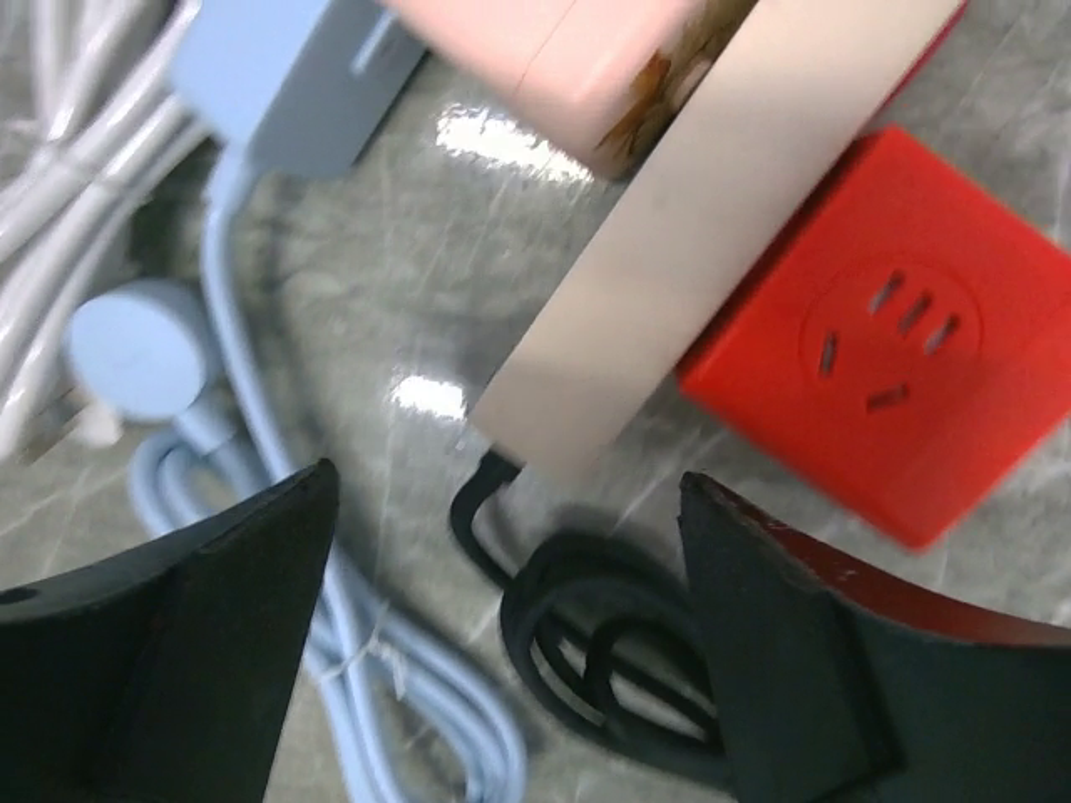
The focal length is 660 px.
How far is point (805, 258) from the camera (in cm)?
11.6
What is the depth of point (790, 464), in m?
0.129
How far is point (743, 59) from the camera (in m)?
0.114
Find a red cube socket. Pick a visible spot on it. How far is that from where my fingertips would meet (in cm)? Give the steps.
Where the fingertips would meet: pixel (507, 483), depth: about 14.9 cm
Red cube socket: pixel (891, 352), depth: about 11.7 cm
Forward = object depth - fingertip depth = 11.7 - 14.9 = -3.2 cm
Right of the fingertips: about 7.0 cm
Down from the fingertips: about -2.7 cm
Straight-line distance = sqrt(forward^2 + right^2 + down^2) = sqrt((-3.2)^2 + 7.0^2 + (-2.7)^2) = 8.2 cm
